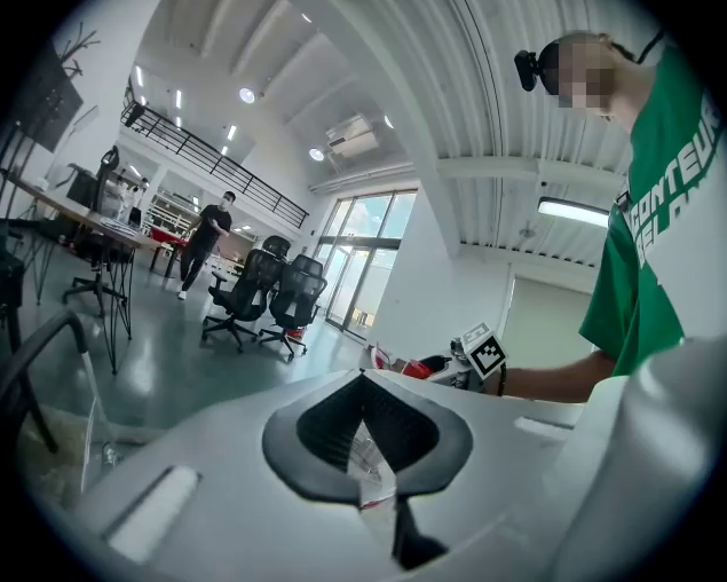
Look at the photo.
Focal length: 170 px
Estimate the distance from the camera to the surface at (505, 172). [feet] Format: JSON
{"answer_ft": 3.6}

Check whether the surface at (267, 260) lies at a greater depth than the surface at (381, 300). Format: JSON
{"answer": false}

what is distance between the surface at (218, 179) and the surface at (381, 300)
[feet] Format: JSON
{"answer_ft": 19.0}

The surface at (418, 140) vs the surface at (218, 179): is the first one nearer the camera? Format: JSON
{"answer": true}

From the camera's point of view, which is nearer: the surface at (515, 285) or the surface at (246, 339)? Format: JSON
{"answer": "surface at (246, 339)"}

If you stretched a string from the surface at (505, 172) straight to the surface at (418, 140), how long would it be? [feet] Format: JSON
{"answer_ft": 2.8}

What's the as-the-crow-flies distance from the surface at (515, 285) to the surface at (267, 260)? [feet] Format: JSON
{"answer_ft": 12.0}

